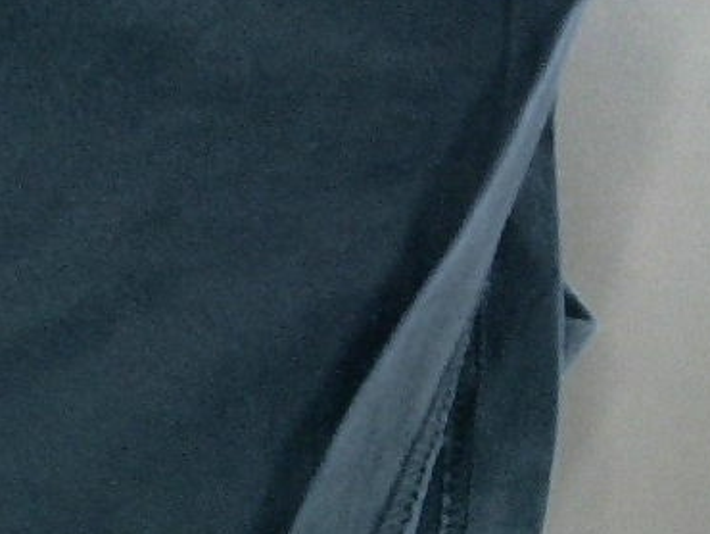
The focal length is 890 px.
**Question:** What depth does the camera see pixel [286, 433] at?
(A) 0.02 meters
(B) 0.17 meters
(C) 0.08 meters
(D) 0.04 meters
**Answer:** B

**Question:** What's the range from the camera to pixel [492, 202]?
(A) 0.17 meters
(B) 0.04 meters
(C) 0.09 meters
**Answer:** A

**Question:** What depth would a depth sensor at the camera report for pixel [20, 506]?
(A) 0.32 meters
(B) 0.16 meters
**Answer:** B

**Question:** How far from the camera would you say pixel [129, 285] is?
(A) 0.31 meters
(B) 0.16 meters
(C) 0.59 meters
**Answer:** B

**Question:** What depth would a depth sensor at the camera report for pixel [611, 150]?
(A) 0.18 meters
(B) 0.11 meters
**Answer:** A

